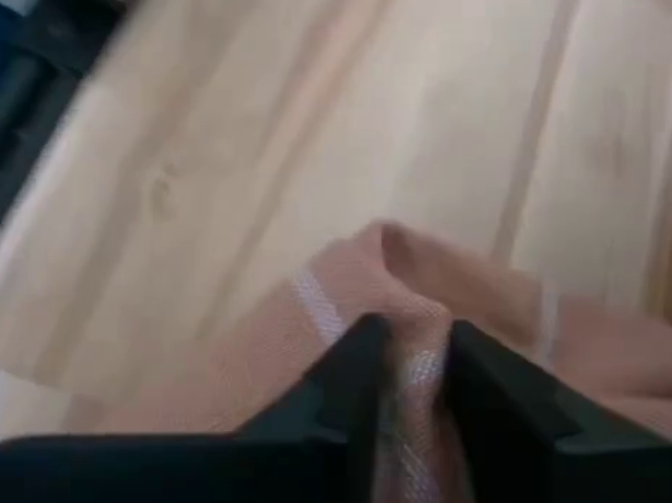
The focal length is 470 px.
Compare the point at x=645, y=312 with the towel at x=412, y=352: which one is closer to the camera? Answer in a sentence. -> Of the point at x=645, y=312 and the towel at x=412, y=352, the lower depth value goes to the towel at x=412, y=352.
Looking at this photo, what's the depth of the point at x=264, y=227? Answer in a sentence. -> The scene depth at the point at x=264, y=227 is 14.2 centimeters.
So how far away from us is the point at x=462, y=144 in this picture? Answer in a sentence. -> The z-distance from the camera to the point at x=462, y=144 is 15.4 centimeters.
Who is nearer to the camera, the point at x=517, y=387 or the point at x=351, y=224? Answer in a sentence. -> Out of the point at x=517, y=387 and the point at x=351, y=224, closest to the camera is the point at x=517, y=387.
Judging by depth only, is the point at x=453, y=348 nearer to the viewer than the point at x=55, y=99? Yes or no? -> Yes
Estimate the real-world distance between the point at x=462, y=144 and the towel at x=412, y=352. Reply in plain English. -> Straight-line distance, the point at x=462, y=144 to the towel at x=412, y=352: 8.5 centimeters.
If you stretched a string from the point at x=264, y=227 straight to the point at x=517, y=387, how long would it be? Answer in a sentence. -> The 3D distance between the point at x=264, y=227 and the point at x=517, y=387 comes to 9.2 centimeters.
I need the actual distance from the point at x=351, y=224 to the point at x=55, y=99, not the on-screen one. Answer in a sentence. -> Taking depth into account, the point at x=351, y=224 and the point at x=55, y=99 are 9.5 centimeters apart.
